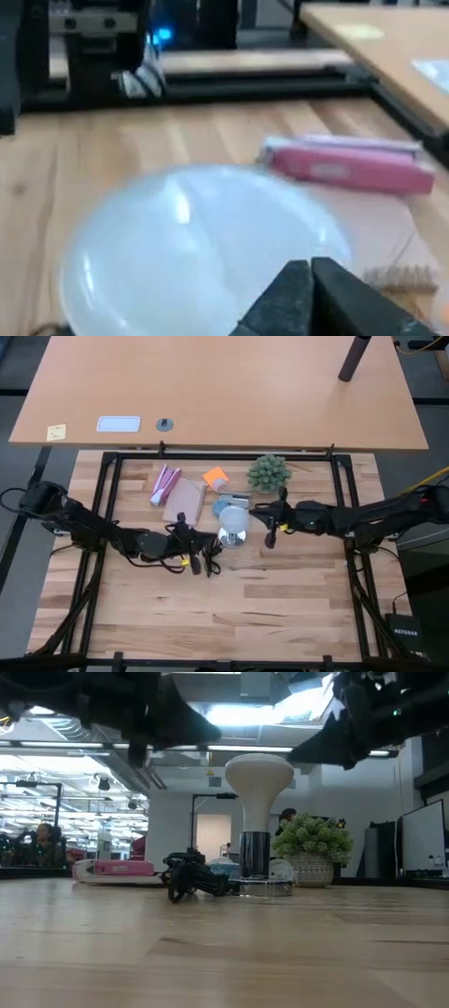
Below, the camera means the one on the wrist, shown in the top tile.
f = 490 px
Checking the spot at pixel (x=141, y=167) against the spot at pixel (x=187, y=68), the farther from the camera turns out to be the spot at pixel (x=187, y=68).
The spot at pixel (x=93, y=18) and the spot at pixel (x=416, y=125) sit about 42.6 cm from each other.
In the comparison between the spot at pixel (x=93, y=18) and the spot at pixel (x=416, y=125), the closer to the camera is the spot at pixel (x=93, y=18).
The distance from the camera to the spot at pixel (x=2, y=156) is 49.3 cm.
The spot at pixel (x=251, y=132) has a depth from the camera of 56.3 cm.
